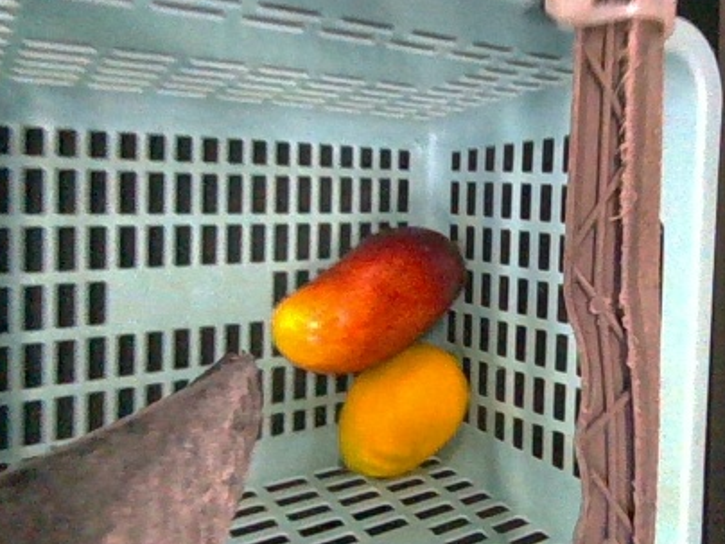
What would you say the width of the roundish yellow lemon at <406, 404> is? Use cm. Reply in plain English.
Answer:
The estimated width of the roundish yellow lemon at <406, 404> is 8.1 cm.
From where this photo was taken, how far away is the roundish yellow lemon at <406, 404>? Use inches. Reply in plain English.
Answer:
In camera coordinates, the roundish yellow lemon at <406, 404> has a depth of 15.8 in.
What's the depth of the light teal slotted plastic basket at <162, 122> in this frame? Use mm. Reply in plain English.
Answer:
The light teal slotted plastic basket at <162, 122> lies at roughly 364 mm from the camera.
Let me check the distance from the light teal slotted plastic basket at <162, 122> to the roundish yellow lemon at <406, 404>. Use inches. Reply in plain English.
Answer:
The direct distance between the light teal slotted plastic basket at <162, 122> and the roundish yellow lemon at <406, 404> works out to 7.8 in.
